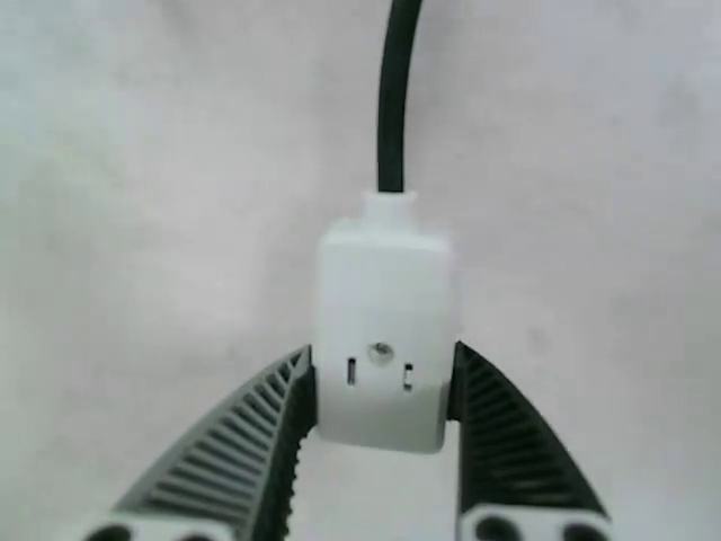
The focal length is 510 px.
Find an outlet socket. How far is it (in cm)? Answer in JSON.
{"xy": [383, 326], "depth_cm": 10.4}
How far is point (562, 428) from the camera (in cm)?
15.6
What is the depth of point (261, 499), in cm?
8.1
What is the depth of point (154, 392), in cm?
15.5
